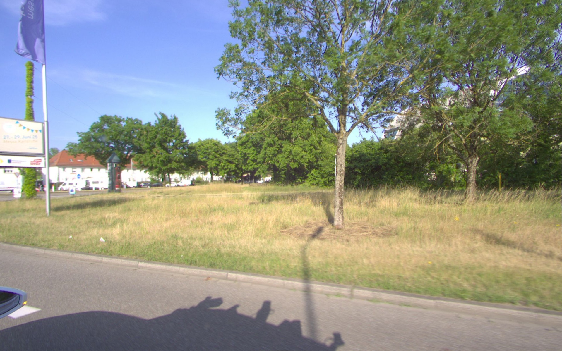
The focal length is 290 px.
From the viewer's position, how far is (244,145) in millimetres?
41304

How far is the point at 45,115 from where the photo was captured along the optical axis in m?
14.0

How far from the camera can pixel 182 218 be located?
39.9 ft

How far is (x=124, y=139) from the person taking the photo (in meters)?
51.4

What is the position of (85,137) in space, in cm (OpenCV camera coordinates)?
(-3371, -710, 4938)

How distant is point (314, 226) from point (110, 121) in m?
54.4

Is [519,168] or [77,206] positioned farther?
[519,168]

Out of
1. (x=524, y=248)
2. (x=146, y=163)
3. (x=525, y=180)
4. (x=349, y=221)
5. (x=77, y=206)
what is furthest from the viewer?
(x=146, y=163)

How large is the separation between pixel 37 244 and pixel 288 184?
1156 inches

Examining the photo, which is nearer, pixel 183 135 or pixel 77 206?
pixel 77 206

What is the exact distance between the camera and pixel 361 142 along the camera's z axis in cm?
3061

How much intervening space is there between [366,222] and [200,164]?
44.8 m

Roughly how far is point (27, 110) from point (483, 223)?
111 ft

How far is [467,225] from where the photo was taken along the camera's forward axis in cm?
873

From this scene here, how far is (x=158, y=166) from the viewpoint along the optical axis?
4182cm

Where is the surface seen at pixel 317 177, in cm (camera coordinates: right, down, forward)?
(410, -40, 3289)

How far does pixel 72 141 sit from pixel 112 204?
4594 cm

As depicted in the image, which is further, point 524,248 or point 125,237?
point 125,237

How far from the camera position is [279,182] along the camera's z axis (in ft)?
120

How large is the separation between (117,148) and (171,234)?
181 feet

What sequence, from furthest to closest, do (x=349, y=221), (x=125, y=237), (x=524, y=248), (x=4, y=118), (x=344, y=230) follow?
(x=4, y=118), (x=349, y=221), (x=344, y=230), (x=125, y=237), (x=524, y=248)

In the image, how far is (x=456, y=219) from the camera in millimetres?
8385

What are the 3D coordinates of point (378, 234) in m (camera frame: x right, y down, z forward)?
(2.83, 1.51, 8.34)
